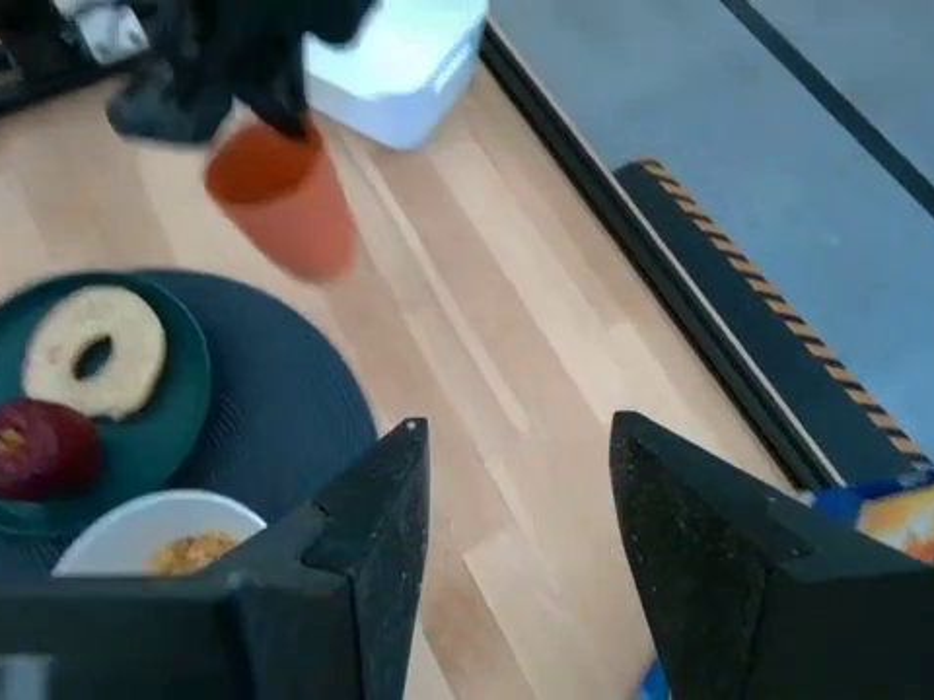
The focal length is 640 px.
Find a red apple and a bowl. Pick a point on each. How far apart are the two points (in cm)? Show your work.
Red apple: pixel (32, 459), depth ≈ 38.8 cm
Bowl: pixel (166, 516), depth ≈ 40.2 cm
Gap across the image ≈ 8.6 cm
Depth gap = 40.2 - 38.8 = 1.4 cm
Straight-line distance = √(gap across the image² + depth gap²) = √(8.6² + 1.4²) = 8.7 cm
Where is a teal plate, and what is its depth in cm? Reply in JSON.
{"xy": [148, 444], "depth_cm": 46.2}
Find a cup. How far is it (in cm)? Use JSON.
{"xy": [269, 177], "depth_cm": 39.9}
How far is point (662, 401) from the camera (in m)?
0.496
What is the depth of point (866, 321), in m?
1.505
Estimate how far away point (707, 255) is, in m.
1.535
